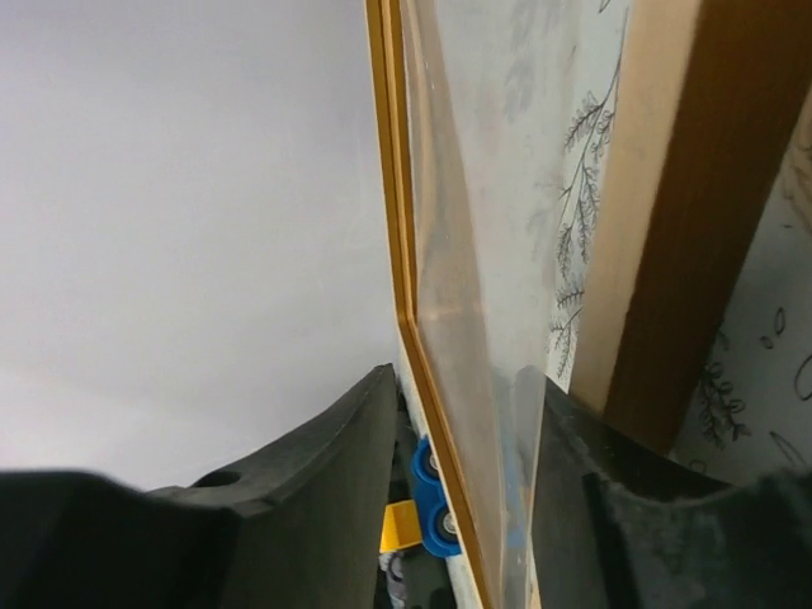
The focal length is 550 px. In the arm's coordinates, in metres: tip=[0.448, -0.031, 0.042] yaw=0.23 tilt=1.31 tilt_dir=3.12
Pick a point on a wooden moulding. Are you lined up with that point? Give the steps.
Wooden moulding: pixel (720, 56)
Going straight down, the gripper lands at: (587, 352)
Gap right in the image ≈ 0.038 m
Gap up in the image ≈ 0.087 m
Image right, in the arm's axes = (cos(yaw), sin(yaw)) = (cos(0.23), sin(0.23)) = (0.974, 0.228)
Image up, in the arm's axes = (-sin(yaw), cos(yaw)) = (-0.228, 0.974)
Move = gap right × image right + gap up × image up = 0.038 × (0.974, 0.228) + 0.087 × (-0.228, 0.974) = (0.017, 0.093) m
New position = tip + move = (0.448, -0.031) + (0.017, 0.093) = (0.465, 0.062) m
Length of the move = √(0.017² + 0.093²) = 0.095 m
Lined up (within 0.02 m)? 0.095 ≥ 0.02, so no
